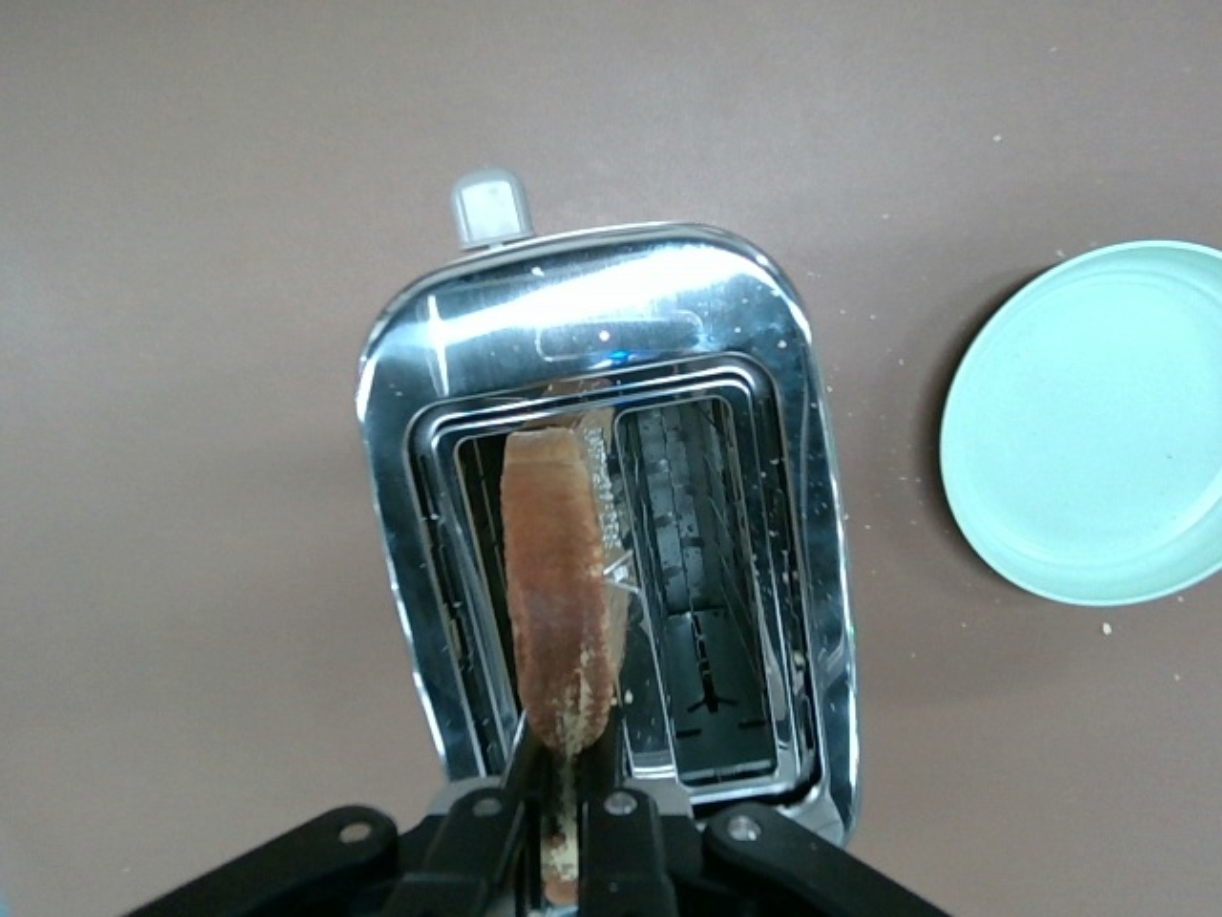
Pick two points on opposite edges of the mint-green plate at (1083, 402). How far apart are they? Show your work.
True size ≈ 19.1 cm
Edges: (1081, 256), (1081, 602)
Apparent size = 602 - 256 = 346 px
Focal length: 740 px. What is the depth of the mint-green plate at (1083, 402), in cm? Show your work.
Depth = focal length · true size / apparent size = 740 · 19.1 / 346 = 40.8 cm
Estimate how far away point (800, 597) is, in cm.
24.4
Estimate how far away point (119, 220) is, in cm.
39.1
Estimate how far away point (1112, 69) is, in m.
0.38
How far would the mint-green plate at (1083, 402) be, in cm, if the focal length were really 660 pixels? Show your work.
Depth = focal length · true size / apparent size = 660 · 19.1 / 346 = 36.4 cm
